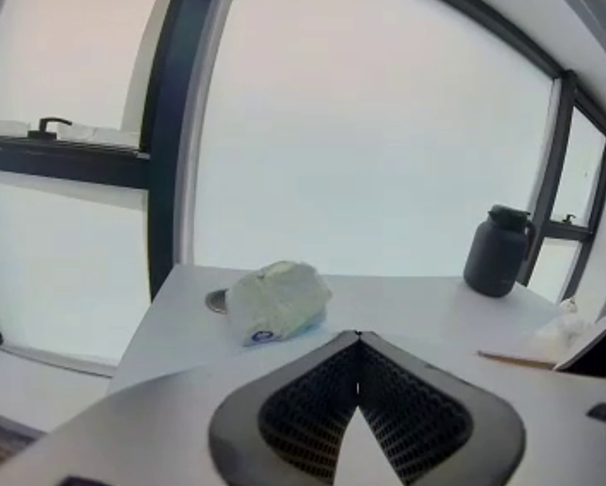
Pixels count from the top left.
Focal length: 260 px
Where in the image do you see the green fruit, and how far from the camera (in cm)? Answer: I can't answer that: there isn't a green fruit in the photo.
Locate the black flask and estimate the distance from the camera (cm). Answer: 500,251, 50.6 centimeters
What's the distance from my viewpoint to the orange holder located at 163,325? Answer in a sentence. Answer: I can't answer that: there isn't an orange holder in the photo.
By how much does the camera's distance to point 563,243 exceed its distance to point 294,198? Tell me briefly. Answer: About 38.4 centimeters further away.
